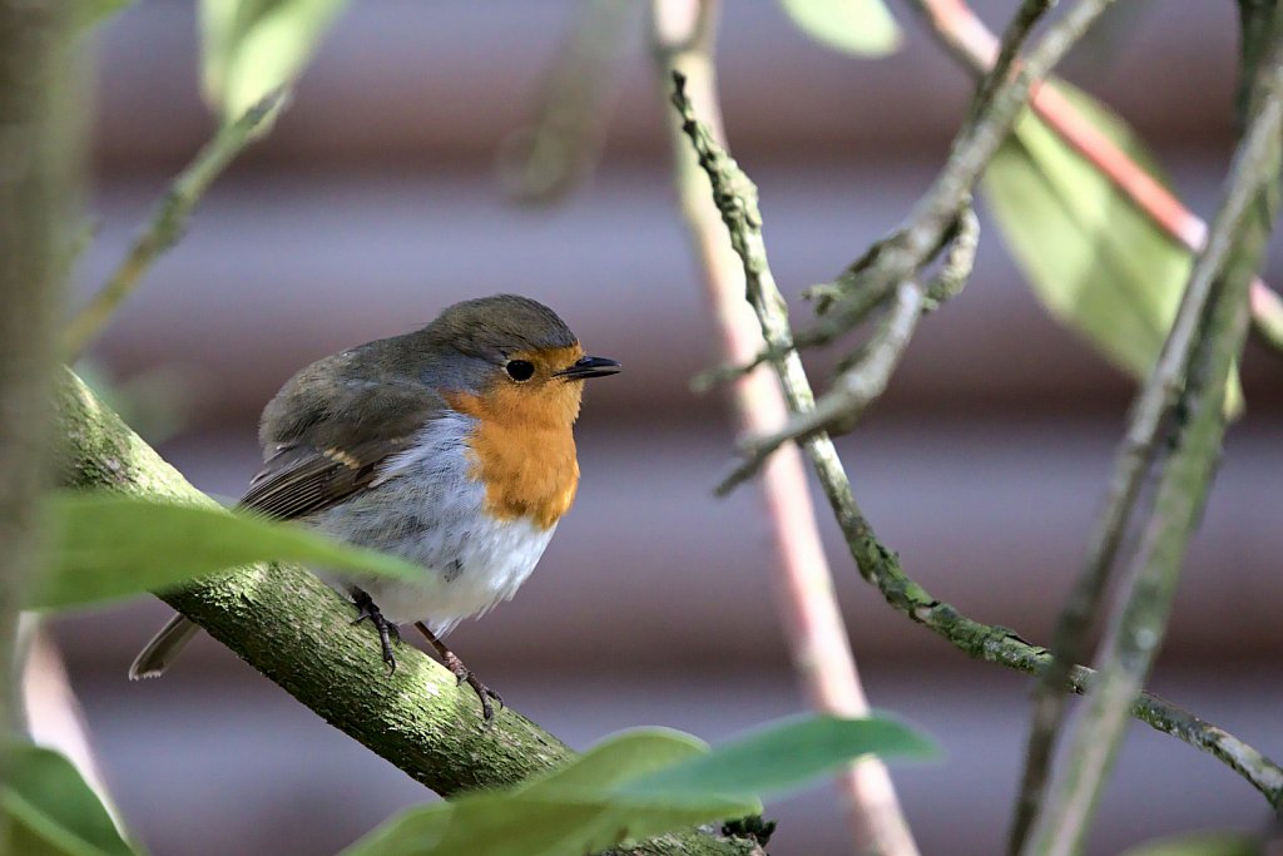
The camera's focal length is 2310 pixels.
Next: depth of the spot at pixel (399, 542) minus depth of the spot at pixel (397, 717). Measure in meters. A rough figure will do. 0.20 m
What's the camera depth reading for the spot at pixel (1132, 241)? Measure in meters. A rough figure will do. 0.58 m
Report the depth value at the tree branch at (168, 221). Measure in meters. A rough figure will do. 0.51 m
